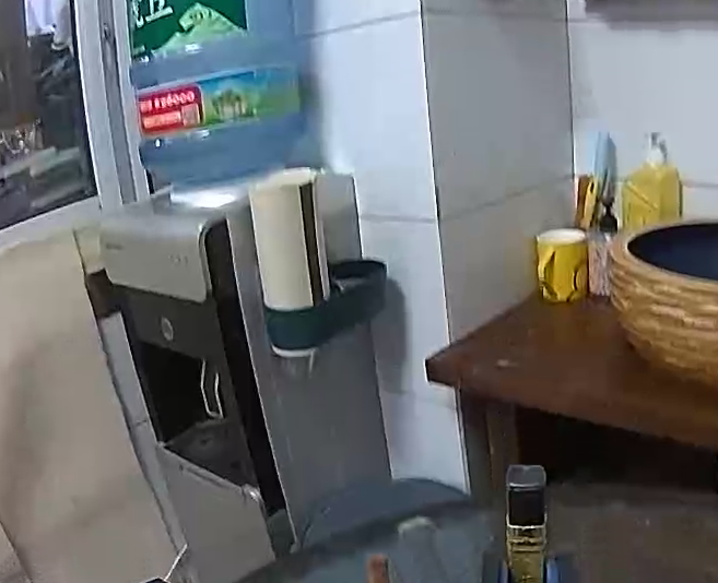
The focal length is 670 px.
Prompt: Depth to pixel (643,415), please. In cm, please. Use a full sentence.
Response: From the look of it, pixel (643,415) is 72.6 centimetres from the camera.

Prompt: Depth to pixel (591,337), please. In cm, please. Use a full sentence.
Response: The estimated depth of pixel (591,337) from the camera is 93.7 centimetres.

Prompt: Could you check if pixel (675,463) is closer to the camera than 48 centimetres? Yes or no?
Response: no

